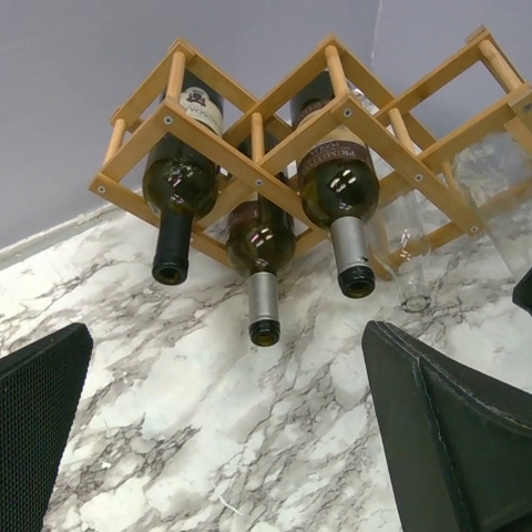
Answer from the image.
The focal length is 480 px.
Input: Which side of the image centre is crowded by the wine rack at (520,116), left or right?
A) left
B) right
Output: B
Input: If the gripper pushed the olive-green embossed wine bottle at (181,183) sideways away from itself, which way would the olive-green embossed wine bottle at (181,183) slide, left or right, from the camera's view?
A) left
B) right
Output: A
